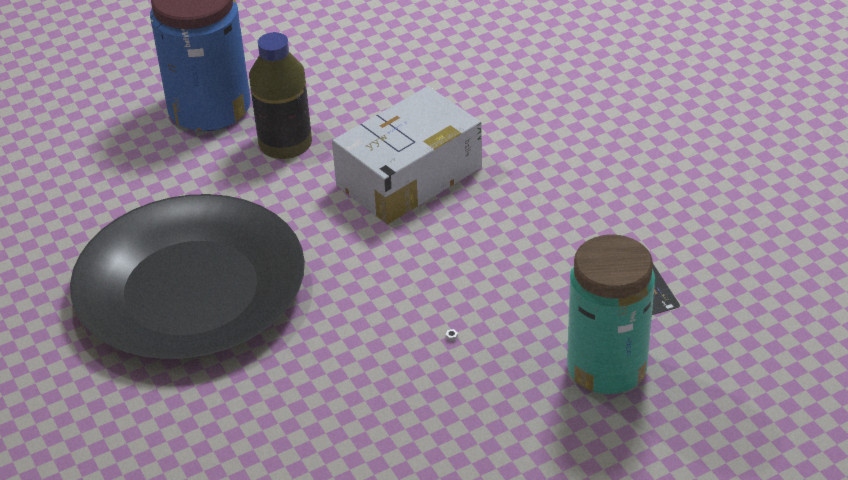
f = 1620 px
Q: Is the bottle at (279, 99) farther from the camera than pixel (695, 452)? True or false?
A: true
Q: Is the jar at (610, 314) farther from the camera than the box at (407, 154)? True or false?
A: false
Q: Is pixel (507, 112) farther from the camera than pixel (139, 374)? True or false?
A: true
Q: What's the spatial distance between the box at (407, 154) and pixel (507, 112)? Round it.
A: roughly 0.2 meters
